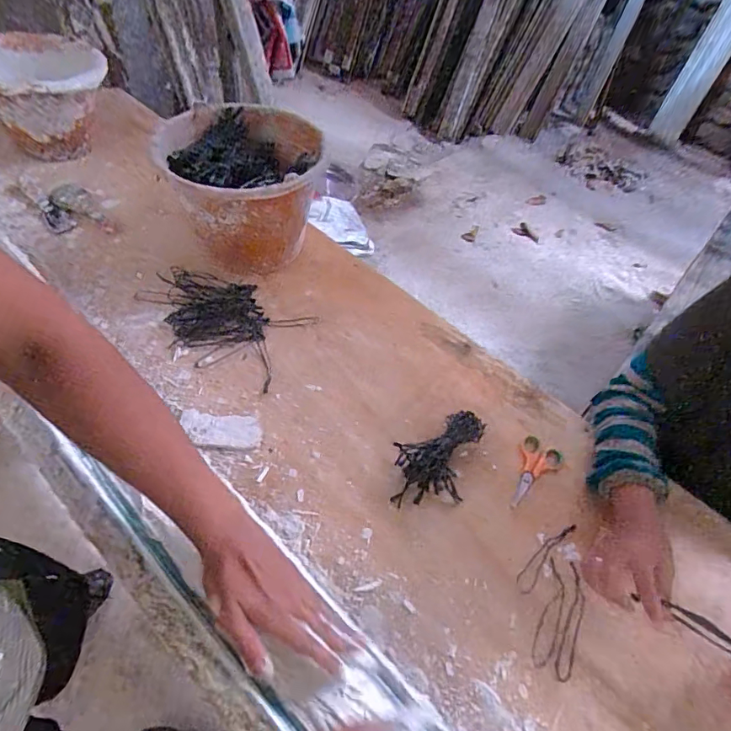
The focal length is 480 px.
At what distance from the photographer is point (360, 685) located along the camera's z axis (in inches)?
17.52

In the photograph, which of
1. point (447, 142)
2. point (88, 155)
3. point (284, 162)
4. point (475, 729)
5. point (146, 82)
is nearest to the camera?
point (475, 729)

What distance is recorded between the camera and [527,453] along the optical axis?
0.687 metres

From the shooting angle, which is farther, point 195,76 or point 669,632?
point 195,76

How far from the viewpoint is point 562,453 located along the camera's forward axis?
2.264 ft

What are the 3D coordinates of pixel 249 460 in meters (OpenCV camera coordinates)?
(-0.154, 0.126, 0.636)

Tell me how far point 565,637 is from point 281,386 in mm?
480

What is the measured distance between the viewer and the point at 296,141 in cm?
80.9

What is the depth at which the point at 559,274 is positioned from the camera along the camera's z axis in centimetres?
219.8

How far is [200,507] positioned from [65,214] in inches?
27.59

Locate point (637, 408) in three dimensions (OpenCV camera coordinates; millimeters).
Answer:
(388, 62, 684)

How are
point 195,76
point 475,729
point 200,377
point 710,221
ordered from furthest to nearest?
point 710,221, point 195,76, point 200,377, point 475,729

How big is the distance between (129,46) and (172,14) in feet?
0.911

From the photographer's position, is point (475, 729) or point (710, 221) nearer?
point (475, 729)

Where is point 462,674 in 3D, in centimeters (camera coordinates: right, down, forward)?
(10.4, 33.1, 51.2)

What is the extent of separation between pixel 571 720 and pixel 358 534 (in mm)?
292

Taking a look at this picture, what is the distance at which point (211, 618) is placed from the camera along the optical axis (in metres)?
0.471

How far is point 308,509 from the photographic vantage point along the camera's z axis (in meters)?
0.606

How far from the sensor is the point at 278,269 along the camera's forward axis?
835mm

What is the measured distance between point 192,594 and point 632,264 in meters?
2.403

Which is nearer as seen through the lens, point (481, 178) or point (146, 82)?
point (146, 82)

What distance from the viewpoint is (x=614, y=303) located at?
2.031 meters

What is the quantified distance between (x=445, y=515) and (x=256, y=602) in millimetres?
274
